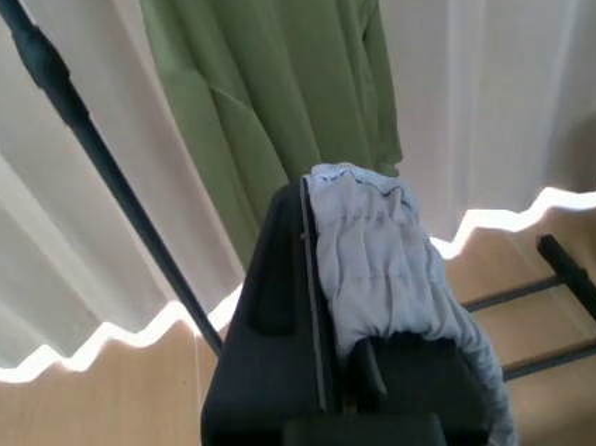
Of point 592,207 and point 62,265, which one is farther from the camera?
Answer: point 592,207
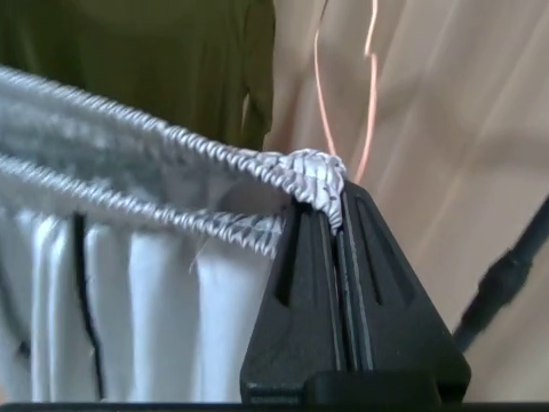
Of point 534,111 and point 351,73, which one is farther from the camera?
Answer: point 351,73
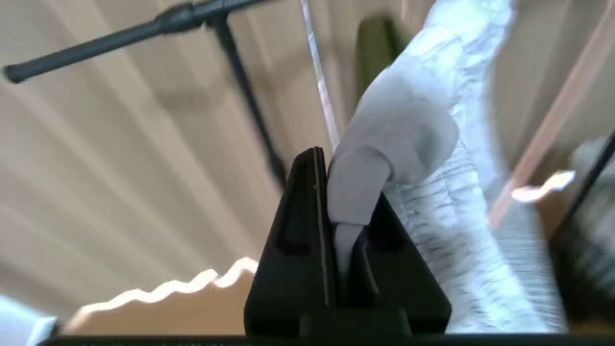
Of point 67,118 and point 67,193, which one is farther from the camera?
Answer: point 67,193
